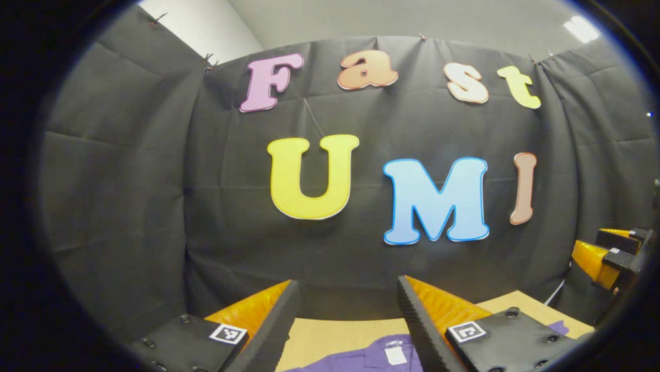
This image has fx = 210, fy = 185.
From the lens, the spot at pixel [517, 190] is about sixty-two centimetres away.
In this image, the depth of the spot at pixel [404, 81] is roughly seventy-six centimetres.
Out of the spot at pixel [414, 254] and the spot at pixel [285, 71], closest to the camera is the spot at pixel [414, 254].
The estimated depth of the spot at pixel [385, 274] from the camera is sixty-seven centimetres.
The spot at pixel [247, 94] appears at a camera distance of eighty-eight centimetres.
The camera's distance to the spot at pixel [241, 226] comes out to seventy-nine centimetres.
